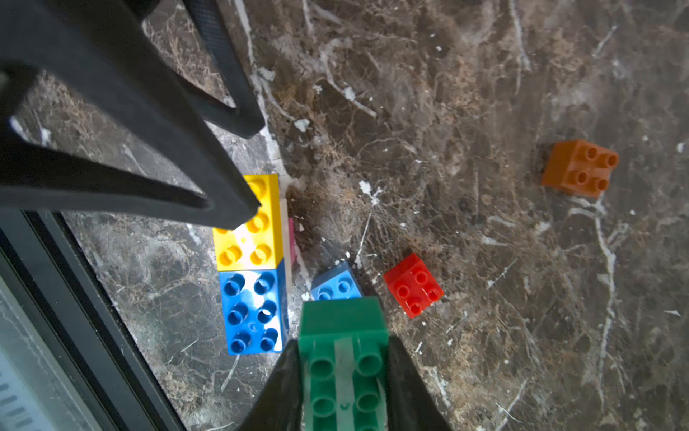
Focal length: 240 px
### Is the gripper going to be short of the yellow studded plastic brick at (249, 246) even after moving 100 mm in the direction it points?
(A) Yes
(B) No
(B) No

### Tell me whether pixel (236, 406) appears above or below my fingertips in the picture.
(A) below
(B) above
(A) below

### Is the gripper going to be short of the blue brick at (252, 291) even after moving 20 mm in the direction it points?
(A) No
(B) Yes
(B) Yes

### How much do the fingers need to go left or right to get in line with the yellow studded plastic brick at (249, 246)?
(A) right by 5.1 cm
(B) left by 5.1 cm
(B) left by 5.1 cm

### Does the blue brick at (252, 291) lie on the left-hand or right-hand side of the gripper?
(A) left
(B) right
(A) left

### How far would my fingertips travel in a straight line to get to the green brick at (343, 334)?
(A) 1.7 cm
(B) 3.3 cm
(A) 1.7 cm

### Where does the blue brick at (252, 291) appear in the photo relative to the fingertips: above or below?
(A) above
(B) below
(A) above

